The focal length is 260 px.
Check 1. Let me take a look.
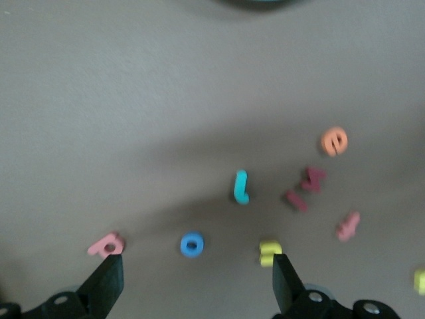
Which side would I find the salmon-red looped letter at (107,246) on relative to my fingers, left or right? left
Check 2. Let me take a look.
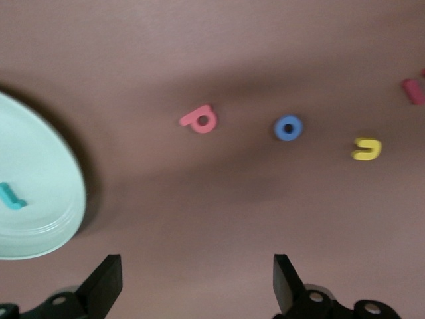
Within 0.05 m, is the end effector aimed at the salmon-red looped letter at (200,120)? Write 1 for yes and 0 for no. 0
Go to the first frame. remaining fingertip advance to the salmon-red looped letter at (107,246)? I'd say 0.102 m.
